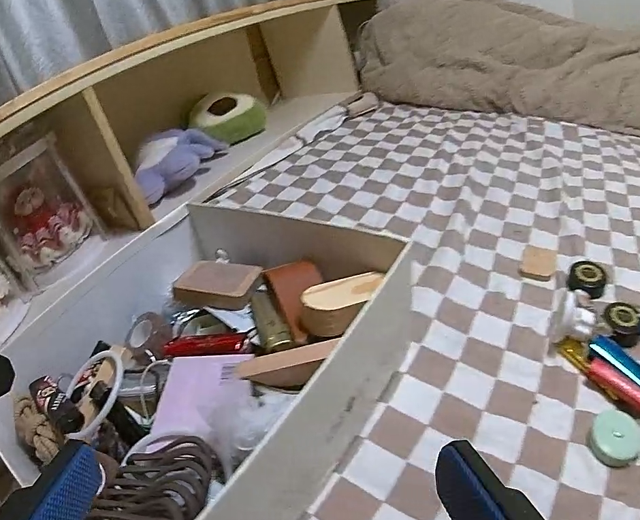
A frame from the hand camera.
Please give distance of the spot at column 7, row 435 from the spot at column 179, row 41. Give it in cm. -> 61.2 cm
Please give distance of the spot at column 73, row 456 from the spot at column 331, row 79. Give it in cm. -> 111.7 cm
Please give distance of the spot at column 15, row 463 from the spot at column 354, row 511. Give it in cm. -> 24.4 cm
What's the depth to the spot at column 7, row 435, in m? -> 0.267 m
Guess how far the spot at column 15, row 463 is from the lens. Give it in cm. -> 20.5 cm
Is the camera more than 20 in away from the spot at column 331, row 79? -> yes
